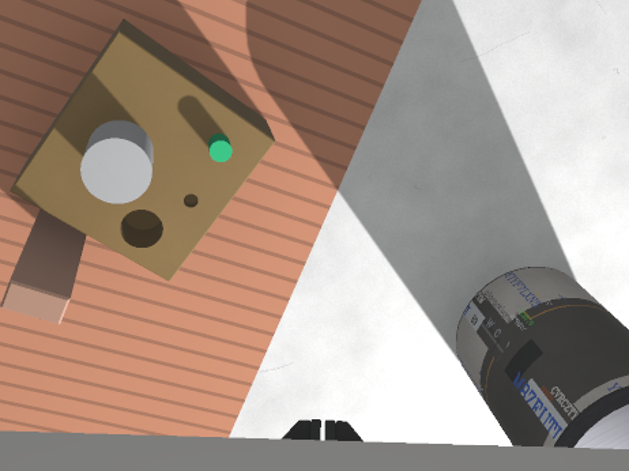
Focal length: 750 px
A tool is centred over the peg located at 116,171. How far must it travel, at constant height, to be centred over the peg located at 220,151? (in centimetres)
Approx. 3.7 centimeters.
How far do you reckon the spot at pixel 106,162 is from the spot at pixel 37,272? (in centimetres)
Approx. 4.5 centimeters.
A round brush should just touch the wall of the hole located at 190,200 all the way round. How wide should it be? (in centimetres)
Approx. 0.6 centimeters.
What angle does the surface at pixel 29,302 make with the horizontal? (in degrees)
Approx. 0°.
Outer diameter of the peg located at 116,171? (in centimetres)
Approx. 2.4 centimeters.
